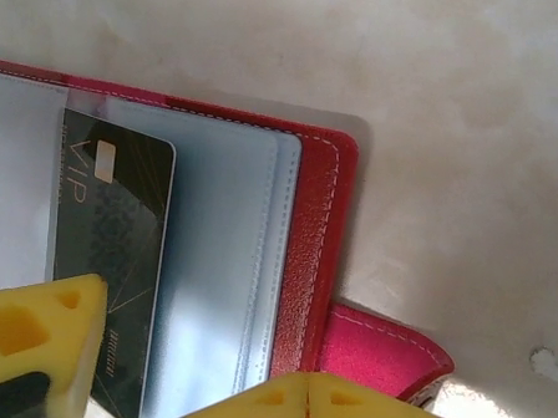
(1) How far away from the viewer does the surface at [500, 340] sit?
Solution: 10.3 centimetres or so.
(2) Does the surface at [86, 188] lie beyond 7 centimetres of the camera? Yes or no?
Solution: yes
(3) In this picture, how far from the camera is the surface at [151, 146]?
Solution: Maybe 12.9 centimetres.
(4) Report the depth value at the surface at [486, 126].
Solution: Estimated at 10.0 centimetres.
(5) whats closer to the camera the surface at [23, 356] or the surface at [439, 0]
Solution: Looks like the surface at [23, 356].
(6) Give me the range from the camera to the surface at [500, 332].
Solution: The camera is 10.3 centimetres from the surface at [500, 332].
(7) Report the point-to-point distance between the surface at [86, 188] and the surface at [486, 126].
Solution: 11.1 centimetres or so.
